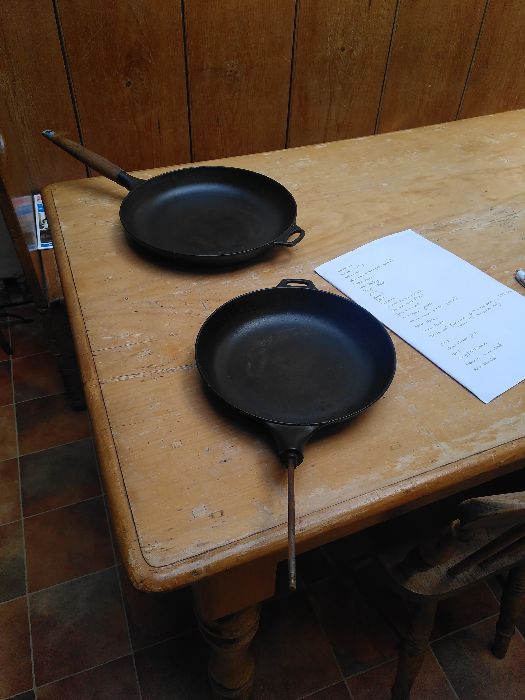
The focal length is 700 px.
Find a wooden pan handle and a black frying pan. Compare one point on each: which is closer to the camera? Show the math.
Wooden pan handle: pixel (85, 155), depth ≈ 126.7 cm
Black frying pan: pixel (294, 365), depth ≈ 99.8 cm
Depths: 99.8 < 126.7
Closer to the camera: black frying pan
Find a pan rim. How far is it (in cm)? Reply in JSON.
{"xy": [301, 423], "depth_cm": 89.5}
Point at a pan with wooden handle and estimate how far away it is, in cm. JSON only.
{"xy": [199, 209], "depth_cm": 127.0}
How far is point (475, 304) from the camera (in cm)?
111.0
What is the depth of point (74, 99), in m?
1.488
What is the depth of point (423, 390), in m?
0.985
